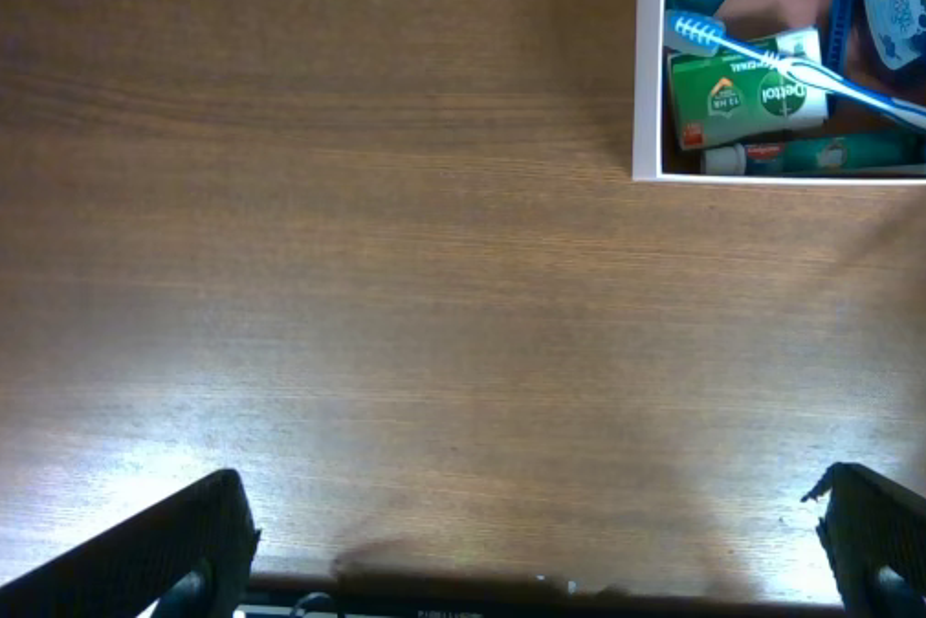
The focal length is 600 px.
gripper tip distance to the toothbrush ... 30.0 cm
